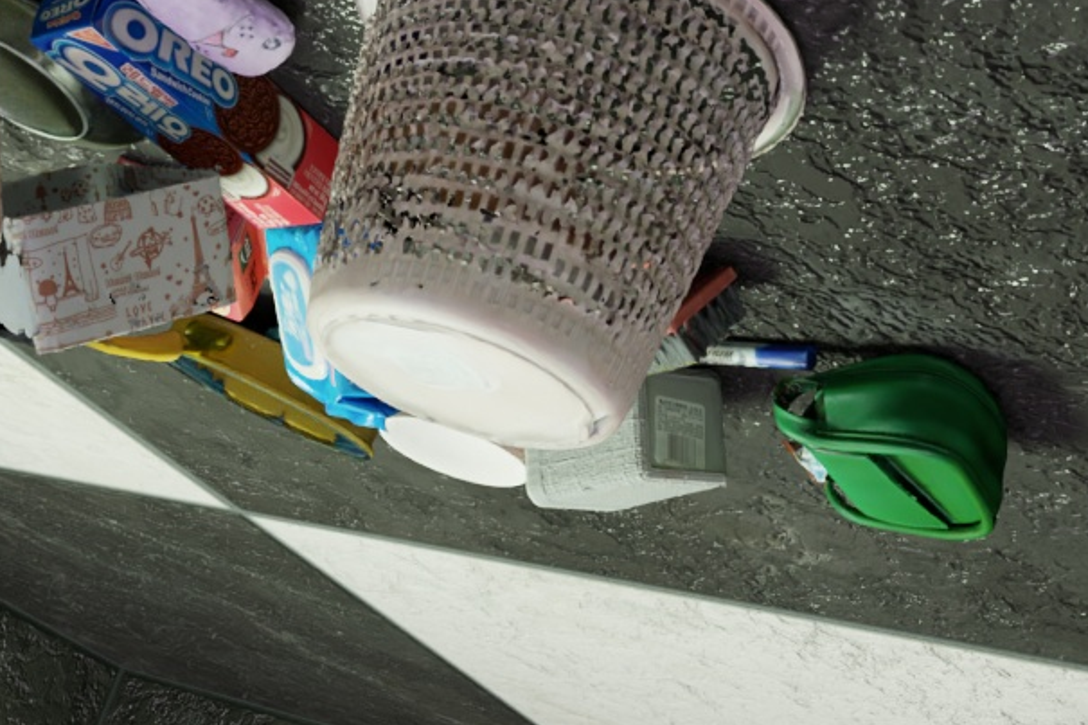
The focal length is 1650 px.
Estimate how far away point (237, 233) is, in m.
1.14
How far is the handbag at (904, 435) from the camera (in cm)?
101.0
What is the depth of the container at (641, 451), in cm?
111.7
